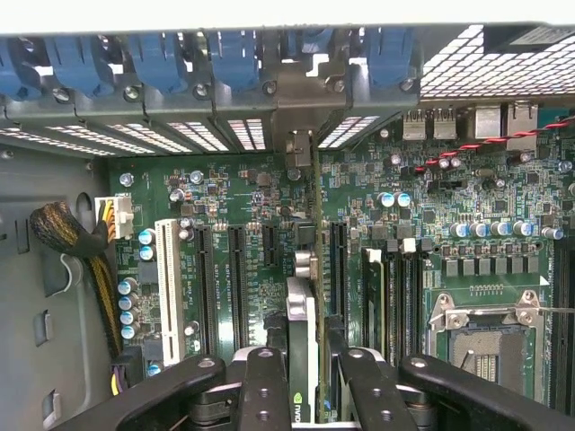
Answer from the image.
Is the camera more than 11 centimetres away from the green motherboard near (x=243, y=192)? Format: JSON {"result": true}
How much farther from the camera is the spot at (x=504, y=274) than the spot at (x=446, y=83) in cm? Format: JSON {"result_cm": 6.8}
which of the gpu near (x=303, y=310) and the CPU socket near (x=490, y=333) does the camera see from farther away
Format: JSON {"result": "CPU socket"}
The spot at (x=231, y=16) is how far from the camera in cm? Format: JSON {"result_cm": 6.2}
